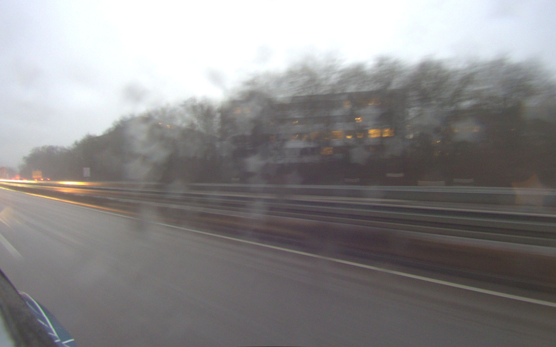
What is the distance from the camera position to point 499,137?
26610 millimetres

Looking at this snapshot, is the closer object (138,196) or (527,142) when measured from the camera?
(138,196)

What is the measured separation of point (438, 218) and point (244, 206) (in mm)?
4777

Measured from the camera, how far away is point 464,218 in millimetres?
4973

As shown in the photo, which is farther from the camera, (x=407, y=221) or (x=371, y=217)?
(x=371, y=217)

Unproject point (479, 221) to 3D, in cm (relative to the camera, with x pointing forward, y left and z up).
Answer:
(464, -330, -76)

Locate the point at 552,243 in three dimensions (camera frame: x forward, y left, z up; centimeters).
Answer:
(401, -387, -96)

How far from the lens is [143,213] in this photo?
37.7 feet

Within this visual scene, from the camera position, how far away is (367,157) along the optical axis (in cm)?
2898

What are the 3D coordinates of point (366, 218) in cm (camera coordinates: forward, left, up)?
(583, -188, -90)

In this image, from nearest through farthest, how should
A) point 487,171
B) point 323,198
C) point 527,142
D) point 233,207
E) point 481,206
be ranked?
1. point 481,206
2. point 323,198
3. point 233,207
4. point 487,171
5. point 527,142

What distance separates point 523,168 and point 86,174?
75581 millimetres

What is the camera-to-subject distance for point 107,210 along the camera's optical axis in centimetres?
1357

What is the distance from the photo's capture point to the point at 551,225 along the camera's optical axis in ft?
13.9

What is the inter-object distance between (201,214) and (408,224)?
24.7 feet

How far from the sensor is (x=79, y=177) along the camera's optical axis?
64.7 meters

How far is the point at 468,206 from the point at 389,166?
1128 inches

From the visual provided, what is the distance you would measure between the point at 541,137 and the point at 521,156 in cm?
424

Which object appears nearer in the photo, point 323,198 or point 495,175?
point 323,198

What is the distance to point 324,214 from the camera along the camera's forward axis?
6496mm

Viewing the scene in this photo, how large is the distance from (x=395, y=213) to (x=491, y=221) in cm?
154

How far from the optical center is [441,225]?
4938 mm

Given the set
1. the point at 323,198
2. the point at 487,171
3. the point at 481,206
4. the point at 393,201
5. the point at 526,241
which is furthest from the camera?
the point at 487,171
